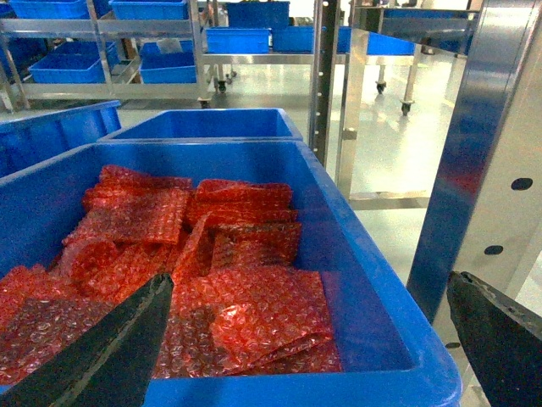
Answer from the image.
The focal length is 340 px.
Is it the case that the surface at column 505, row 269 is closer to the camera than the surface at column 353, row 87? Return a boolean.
True
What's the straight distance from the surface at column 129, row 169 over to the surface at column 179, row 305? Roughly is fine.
31 centimetres.
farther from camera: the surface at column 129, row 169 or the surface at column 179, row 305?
The surface at column 129, row 169.
